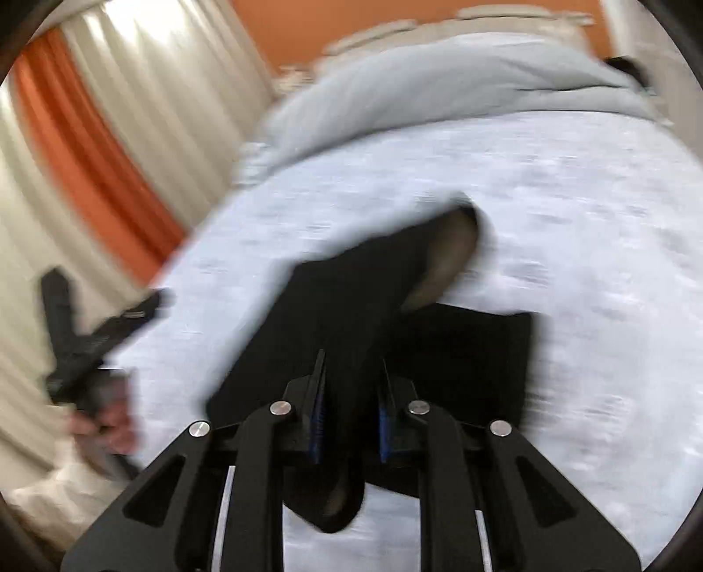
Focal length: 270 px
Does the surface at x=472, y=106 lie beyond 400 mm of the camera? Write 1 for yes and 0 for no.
1
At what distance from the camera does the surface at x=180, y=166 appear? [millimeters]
Seen from the camera, the surface at x=180, y=166 lies at a depth of 1401 mm.
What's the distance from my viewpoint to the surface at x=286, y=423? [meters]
Along the camera's viewing axis, the surface at x=286, y=423 is 0.073 m out.
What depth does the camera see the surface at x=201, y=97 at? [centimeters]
Relative to the camera, the surface at x=201, y=97 sits at a depth of 138.6 cm.
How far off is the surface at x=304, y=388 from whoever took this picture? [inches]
The camera sees the surface at x=304, y=388 at a depth of 3.6 in.
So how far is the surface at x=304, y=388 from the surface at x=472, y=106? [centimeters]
The vector from the surface at x=304, y=388 to the surface at x=472, y=106 has a length of 91.0 cm.
